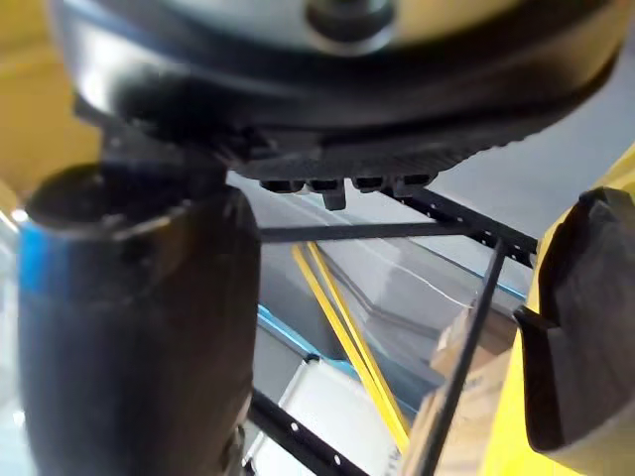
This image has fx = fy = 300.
deeper object, the point at 72,266 vs the point at 409,137: The point at 409,137.
depth reading for the point at 485,53: 4 cm.
est. distance the point at 235,32 to the point at 485,53: 4 cm.
range to the point at 273,65: 4 cm.
